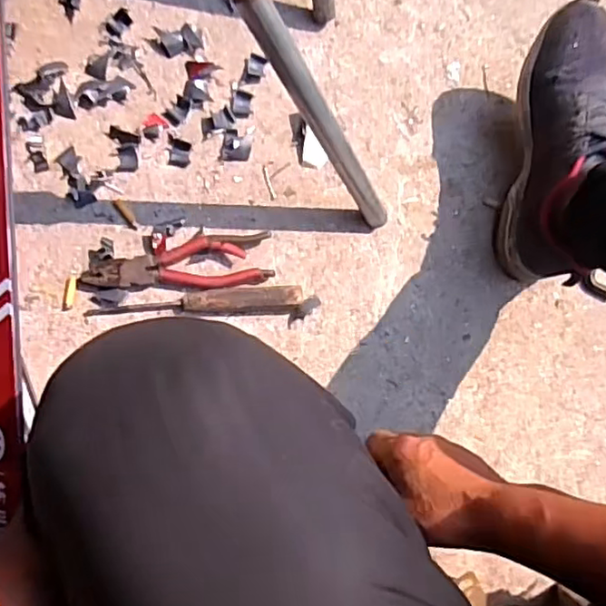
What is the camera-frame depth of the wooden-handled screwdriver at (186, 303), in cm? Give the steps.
Edge pixels: (83, 313), (307, 303)
Real span across the view ~ 24.1 cm
Apparent span = sqrt((307 - 83)**2 + (313 - 303)**2) = 224 px
Focal length ~ 610 px
Depth = focal length * real span / apparent span = 610 * 24.1 / 224 = 65.6 cm
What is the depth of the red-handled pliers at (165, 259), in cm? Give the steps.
Edge pixels: (80, 274), (274, 272)
Real span across the view ~ 21.0 cm
Apparent span = sqrt((274 - 80)**2 + (274 - 272)**2) = 194 px
Depth = focal length * real span / apparent span = 610 * 21.0 / 194 = 66.0 cm
